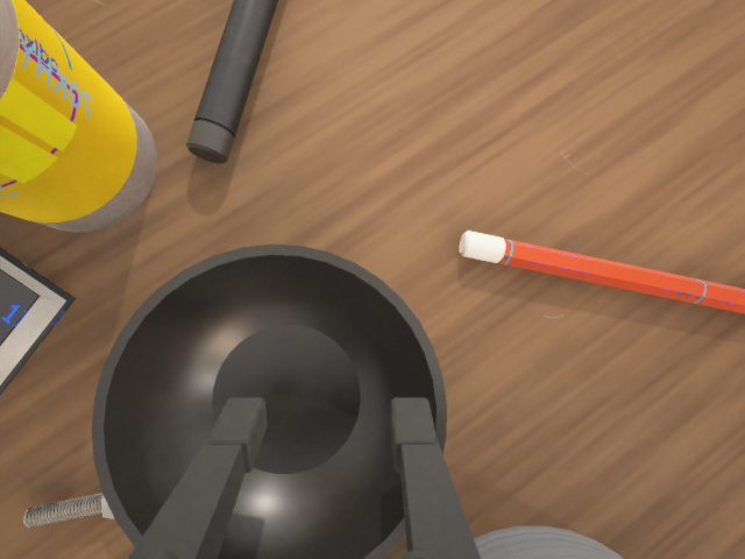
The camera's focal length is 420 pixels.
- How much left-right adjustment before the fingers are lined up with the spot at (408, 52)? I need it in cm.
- right 2.6cm
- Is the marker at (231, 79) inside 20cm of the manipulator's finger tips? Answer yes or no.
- yes
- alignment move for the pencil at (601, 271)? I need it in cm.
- right 9.3cm / up 2.2cm
